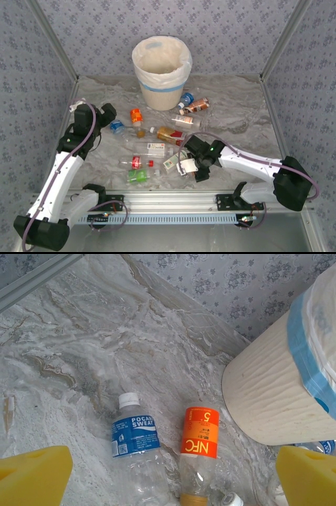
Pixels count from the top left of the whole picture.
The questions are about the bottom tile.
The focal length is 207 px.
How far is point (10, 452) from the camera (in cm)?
26.0
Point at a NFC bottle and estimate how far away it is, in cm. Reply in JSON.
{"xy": [199, 435], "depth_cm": 31.8}
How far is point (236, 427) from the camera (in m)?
0.42
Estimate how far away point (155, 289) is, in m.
0.50
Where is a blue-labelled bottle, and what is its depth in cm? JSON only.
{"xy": [135, 435], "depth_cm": 27.4}
